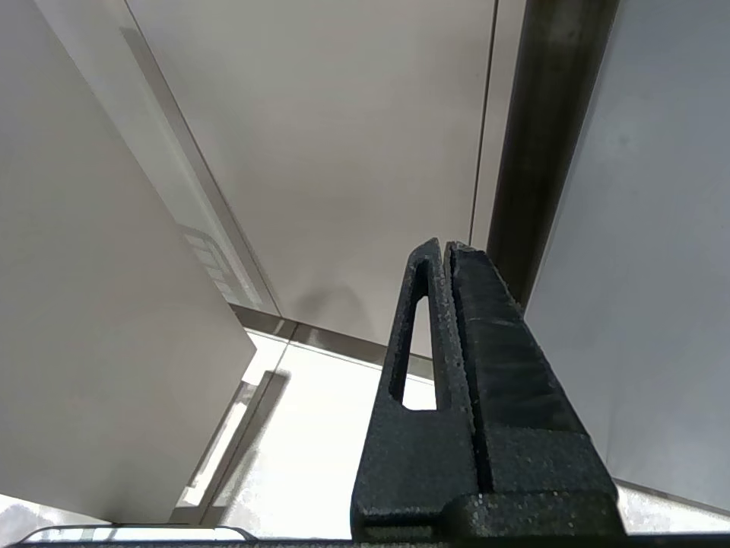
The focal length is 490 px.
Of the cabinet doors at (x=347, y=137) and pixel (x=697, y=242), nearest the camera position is pixel (x=697, y=242).
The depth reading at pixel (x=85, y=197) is 0.459 m.
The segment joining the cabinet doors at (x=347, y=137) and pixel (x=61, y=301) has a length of 0.301 m.
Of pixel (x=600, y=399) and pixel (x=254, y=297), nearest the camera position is pixel (x=600, y=399).
